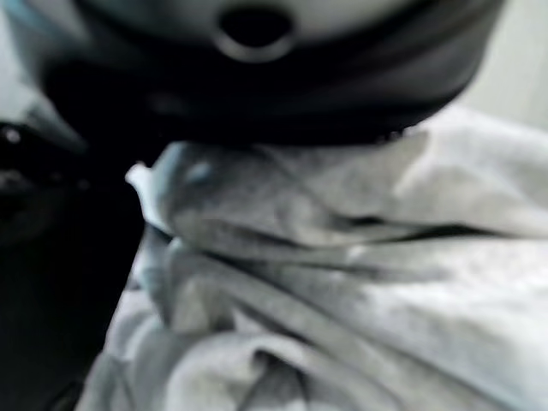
Tell me the distance between the camera and the surface at <372, 336>. Measure in inches.
About 2.6 inches.

Depth estimate for the surface at <359, 300>, please. Measure in inches.
About 2.6 inches.

I want to know how far the surface at <485, 290> is from the camera. Measure in inches.
About 2.5 inches.

What's the as-the-crow-flies distance from the surface at <360, 164> to the surface at <352, 373>? Measure in inches.
About 2.2 inches.

Checking: how far is the surface at <485, 290> from the surface at <494, 148>? Measure in inches.
About 1.8 inches.

